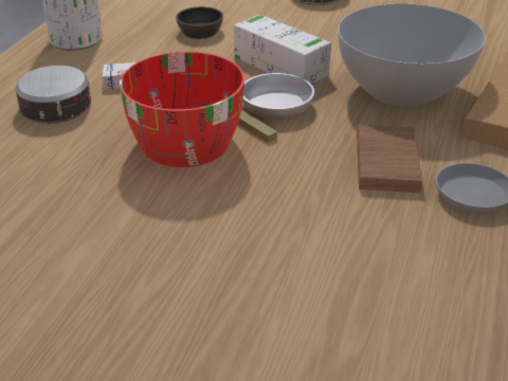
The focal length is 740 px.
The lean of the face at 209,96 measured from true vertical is 15°.
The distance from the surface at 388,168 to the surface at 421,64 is 126 mm.
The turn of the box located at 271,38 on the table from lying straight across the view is 46°.
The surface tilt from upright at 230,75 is 4°.
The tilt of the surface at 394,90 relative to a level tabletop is 59°.
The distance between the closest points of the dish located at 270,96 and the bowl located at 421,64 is 43 mm.
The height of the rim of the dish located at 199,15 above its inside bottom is 18 mm.
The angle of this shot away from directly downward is 54°.
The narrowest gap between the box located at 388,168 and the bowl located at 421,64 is 42 mm.
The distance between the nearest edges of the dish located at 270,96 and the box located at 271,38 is 10 mm.
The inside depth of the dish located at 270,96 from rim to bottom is 18 mm.
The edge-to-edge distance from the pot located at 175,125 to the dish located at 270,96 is 30 mm.
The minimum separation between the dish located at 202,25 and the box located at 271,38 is 58 mm.
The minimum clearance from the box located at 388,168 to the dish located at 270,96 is 64 mm.
